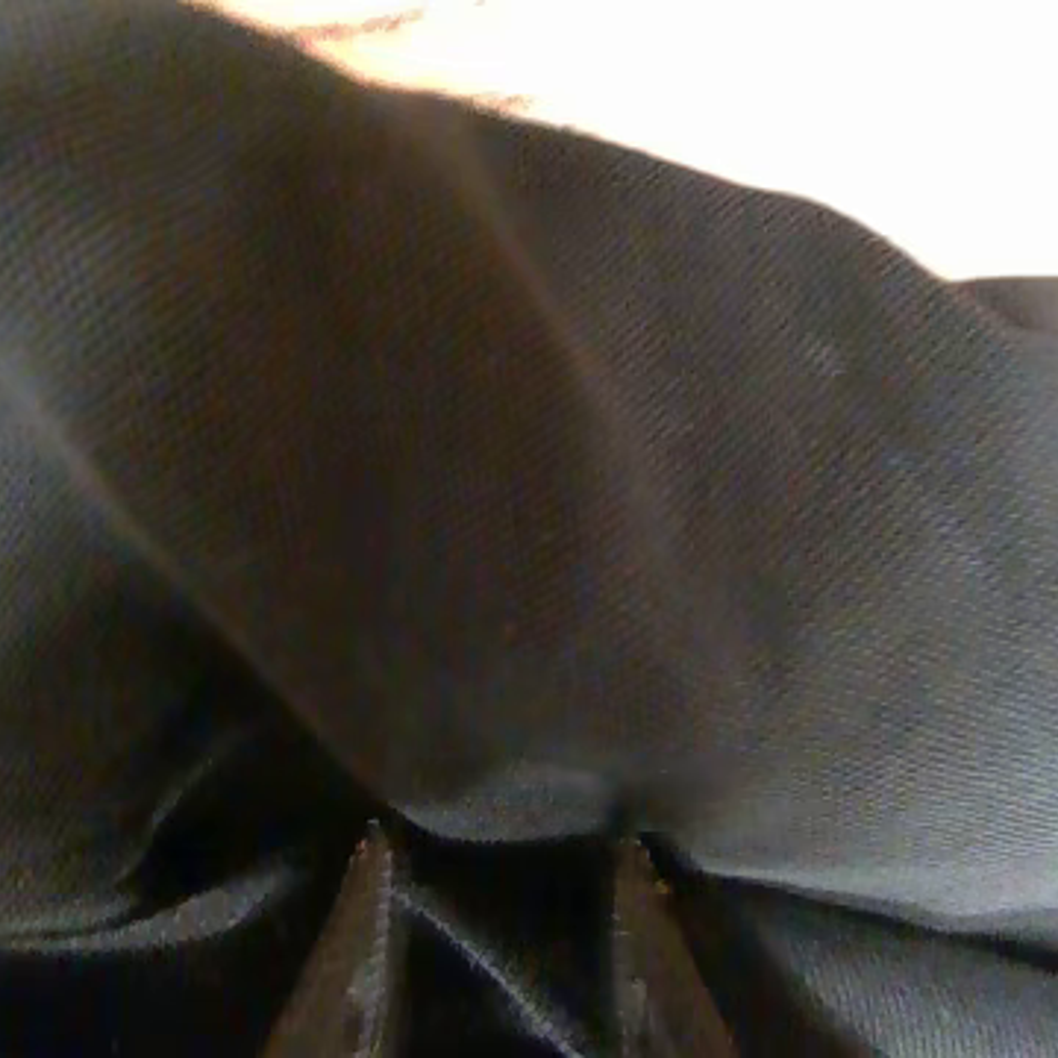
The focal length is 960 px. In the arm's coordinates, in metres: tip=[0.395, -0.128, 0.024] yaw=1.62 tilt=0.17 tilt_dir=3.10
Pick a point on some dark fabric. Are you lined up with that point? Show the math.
Dark fabric: pixel (254, 456)
Where the gripper would land: (500, 869)
Gap right in the picture ≈ -0.021 m
Gap up in the picture ≈ 0.043 m
Picture right, in the arm's axes = (cos(yaw), sin(yaw)) = (cos(1.62), sin(1.62)) = (-0.049, 0.999)
Picture up, in the arm's axes = (-sin(yaw), cos(yaw)) = (-0.999, -0.049)
Move = gap right × picture right + gap up × picture up = -0.021 × (-0.049, 0.999) + 0.043 × (-0.999, -0.049) = (-0.042, -0.023) m
New position = tip + move = (0.395, -0.128) + (-0.042, -0.023) = (0.353, -0.151) m
Distance to move = √((-0.042)² + (-0.023)²) = 0.048 m
Lined up (within 0.02 m)? 0.048 ≥ 0.02, so no
